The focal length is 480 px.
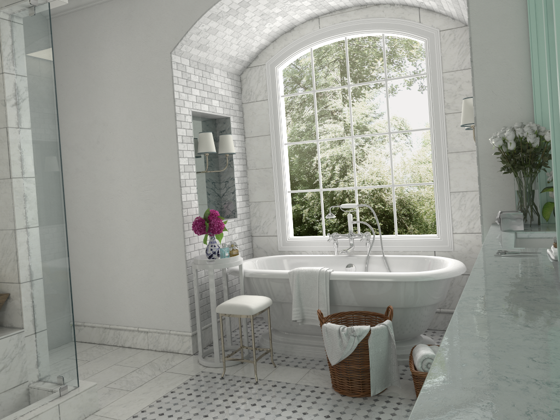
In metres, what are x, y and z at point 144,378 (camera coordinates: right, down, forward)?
(-1.11, 1.54, 3.95)

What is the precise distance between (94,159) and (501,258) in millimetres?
4002

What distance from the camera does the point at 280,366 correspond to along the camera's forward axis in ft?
13.1

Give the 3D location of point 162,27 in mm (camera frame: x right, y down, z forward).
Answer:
(-1065, -1470, 4398)

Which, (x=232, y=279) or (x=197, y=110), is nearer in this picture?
(x=197, y=110)

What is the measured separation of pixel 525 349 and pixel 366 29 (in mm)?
4267

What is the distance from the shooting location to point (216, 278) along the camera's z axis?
4.80m

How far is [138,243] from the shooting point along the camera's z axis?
4.64m

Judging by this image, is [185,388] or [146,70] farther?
[146,70]

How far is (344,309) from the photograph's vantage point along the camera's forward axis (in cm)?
399

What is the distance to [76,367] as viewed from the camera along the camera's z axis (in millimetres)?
3356

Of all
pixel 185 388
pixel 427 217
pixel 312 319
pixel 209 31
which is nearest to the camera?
pixel 185 388

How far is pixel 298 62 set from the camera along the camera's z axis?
34.9 ft

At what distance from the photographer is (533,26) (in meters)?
3.05

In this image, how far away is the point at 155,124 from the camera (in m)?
4.48

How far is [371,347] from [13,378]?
2249 mm

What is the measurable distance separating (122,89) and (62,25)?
107cm

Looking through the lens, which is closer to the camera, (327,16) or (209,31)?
(209,31)

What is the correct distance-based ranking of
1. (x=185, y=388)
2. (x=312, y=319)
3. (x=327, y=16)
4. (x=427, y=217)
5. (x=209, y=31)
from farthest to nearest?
(x=427, y=217) → (x=327, y=16) → (x=209, y=31) → (x=312, y=319) → (x=185, y=388)

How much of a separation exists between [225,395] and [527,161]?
2592mm

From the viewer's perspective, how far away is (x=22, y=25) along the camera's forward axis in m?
3.13

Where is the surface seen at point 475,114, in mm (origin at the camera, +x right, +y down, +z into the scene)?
(1322, -508, 3277)

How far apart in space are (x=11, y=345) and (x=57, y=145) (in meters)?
1.31
